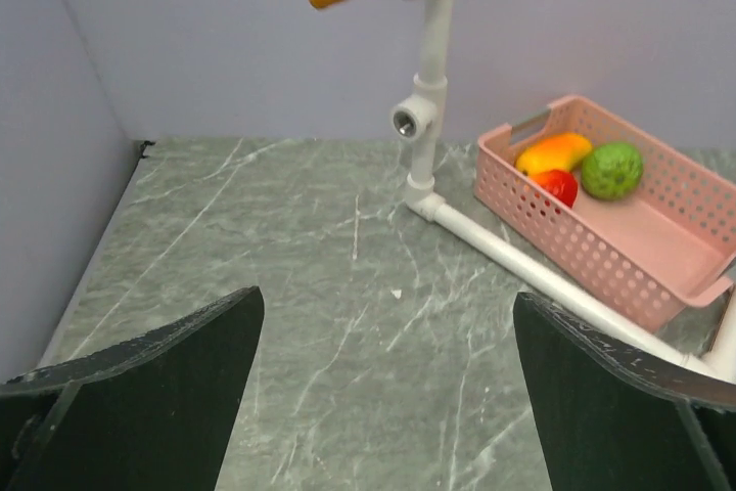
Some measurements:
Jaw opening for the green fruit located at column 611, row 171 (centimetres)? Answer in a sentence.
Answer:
The span of the green fruit located at column 611, row 171 from edge to edge is 7.3 cm.
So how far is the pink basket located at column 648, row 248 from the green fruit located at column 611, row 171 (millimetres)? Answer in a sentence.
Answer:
The segment joining the pink basket located at column 648, row 248 and the green fruit located at column 611, row 171 has a length of 106 mm.
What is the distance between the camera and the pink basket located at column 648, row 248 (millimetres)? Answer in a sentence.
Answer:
The estimated depth of the pink basket located at column 648, row 248 from the camera is 548 mm.
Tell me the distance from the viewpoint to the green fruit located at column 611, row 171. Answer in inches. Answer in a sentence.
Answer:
The camera is separated from the green fruit located at column 611, row 171 by 21.8 in.
